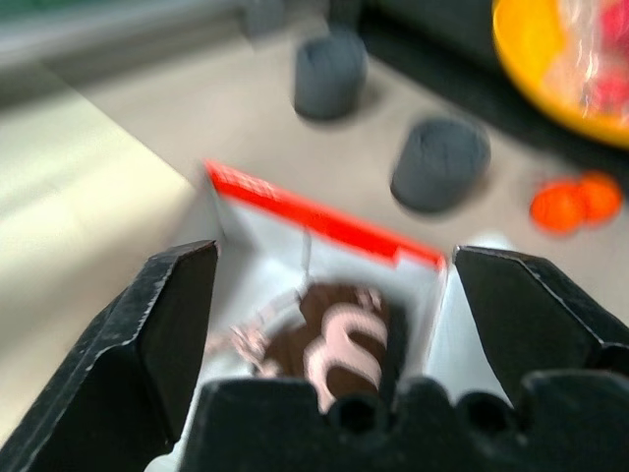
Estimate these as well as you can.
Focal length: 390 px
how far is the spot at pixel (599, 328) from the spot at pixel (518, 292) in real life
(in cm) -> 1.7cm
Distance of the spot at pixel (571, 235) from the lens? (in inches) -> 14.2in
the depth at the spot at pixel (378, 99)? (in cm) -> 45.3cm
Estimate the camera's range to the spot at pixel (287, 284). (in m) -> 0.296m
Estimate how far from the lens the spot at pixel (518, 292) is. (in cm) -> 7.6cm
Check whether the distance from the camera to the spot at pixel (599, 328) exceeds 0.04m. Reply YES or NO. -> YES
